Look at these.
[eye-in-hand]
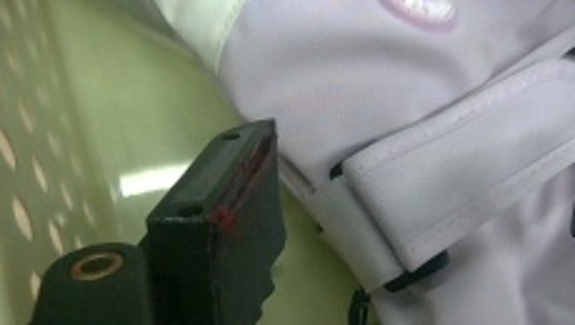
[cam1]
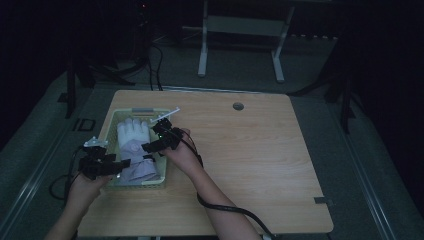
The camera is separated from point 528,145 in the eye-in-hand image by 11 cm.
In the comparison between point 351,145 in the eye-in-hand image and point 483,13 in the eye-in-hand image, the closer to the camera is point 351,145 in the eye-in-hand image.
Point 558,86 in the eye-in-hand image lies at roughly 12 cm from the camera.
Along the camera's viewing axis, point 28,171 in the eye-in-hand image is 13 cm out.
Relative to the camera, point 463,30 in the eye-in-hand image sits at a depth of 13 cm.
